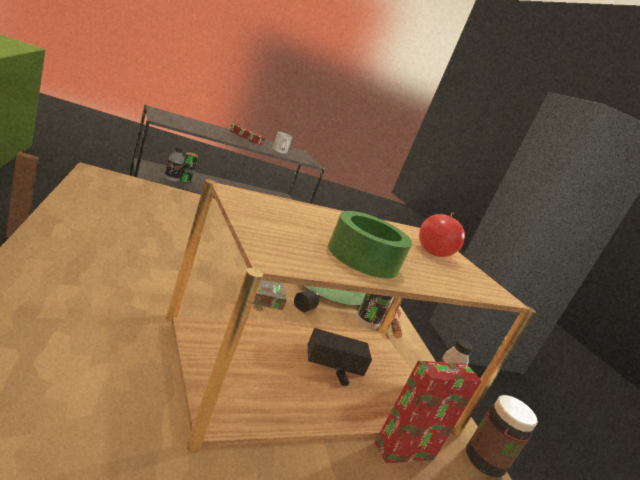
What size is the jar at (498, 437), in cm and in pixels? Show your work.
Physical size ≈ 12.6 cm
Edges: (478, 469), (522, 403)
Size in pixels = √((522 − 478)² + (469 − 403)²) = 79 px
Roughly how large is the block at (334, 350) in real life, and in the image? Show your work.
Physical size ≈ 11.4 cm
Edges: (308, 343), (370, 360)
Size in pixels = √((370 − 308)² + (360 − 343)²) = 64 px
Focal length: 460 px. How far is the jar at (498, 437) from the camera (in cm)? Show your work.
Distance from the camera = focal length × physical size / size in pixels = 460 × 12.6 / 79 = 73.4 cm
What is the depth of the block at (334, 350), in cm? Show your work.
Distance from the camera = focal length × physical size / size in pixels = 460 × 11.4 / 64 = 81.9 cm
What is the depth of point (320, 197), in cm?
478.6
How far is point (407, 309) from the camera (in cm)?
306.3
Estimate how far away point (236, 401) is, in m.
0.675
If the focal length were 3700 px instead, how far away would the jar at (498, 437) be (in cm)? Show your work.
Distance from the camera = focal length × physical size / size in pixels = 3700 × 12.6 / 79 = 590.1 cm
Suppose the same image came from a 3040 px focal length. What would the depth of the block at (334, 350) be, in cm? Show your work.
Distance from the camera = focal length × physical size / size in pixels = 3040 × 11.4 / 64 = 541.5 cm
